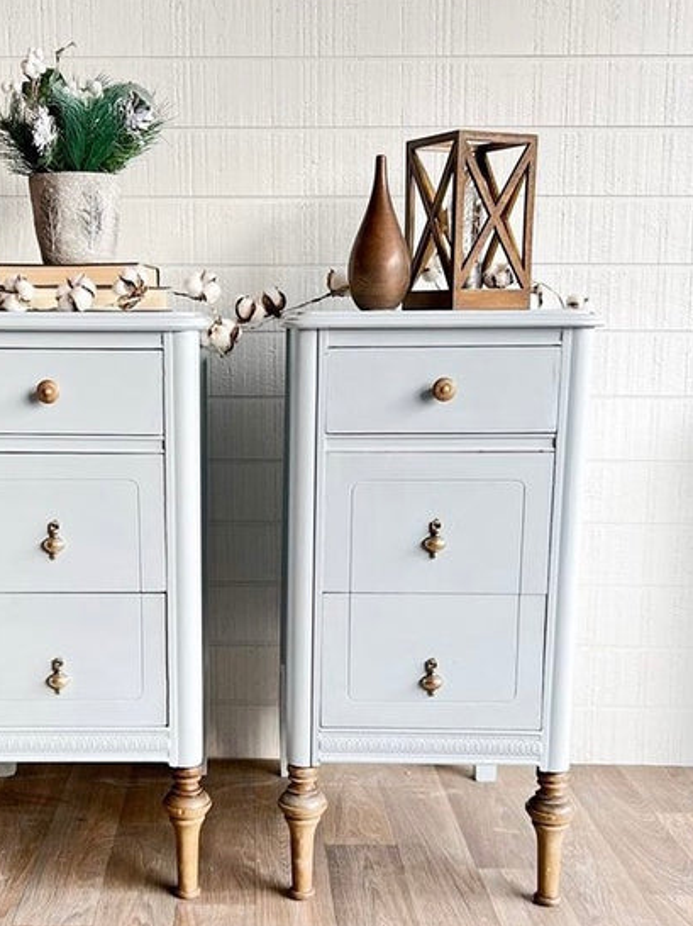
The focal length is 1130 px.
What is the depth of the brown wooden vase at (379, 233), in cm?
161.6
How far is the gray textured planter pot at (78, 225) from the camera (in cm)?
172.1
